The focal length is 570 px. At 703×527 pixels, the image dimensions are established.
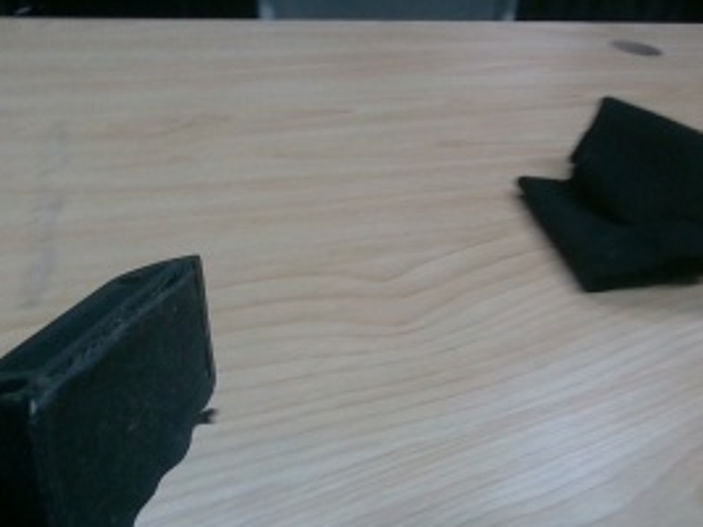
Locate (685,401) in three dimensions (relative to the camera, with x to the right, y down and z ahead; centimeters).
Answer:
(10.9, 4.5, 17.3)

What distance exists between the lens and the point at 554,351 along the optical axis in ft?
0.624

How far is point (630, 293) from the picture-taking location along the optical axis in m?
0.217

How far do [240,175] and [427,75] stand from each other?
0.636 ft

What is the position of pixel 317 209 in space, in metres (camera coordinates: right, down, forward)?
(-0.014, -0.024, 0.259)

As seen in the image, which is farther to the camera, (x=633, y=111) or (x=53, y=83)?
(x=53, y=83)

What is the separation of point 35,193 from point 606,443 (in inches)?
9.59

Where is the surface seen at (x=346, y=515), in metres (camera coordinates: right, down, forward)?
(-0.001, 0.063, 0.143)

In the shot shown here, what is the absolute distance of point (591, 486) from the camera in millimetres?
149

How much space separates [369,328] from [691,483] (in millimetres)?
109

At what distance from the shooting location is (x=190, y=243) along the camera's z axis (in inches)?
9.22

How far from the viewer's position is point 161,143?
0.303 m

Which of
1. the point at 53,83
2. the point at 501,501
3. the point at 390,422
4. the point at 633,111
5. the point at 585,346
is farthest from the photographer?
the point at 53,83

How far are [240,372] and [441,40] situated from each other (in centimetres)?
40.3

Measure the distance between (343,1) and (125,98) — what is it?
1149 mm

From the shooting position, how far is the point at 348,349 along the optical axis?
7.45 inches

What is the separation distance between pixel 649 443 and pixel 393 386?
0.079 m

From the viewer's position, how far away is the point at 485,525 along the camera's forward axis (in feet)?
0.461

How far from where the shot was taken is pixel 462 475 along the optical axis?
15.2 cm

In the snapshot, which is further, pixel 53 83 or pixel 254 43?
pixel 254 43

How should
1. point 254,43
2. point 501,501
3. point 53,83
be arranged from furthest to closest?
point 254,43
point 53,83
point 501,501

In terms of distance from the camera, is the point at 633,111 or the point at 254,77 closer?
the point at 633,111

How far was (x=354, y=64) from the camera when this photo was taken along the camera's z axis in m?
0.420
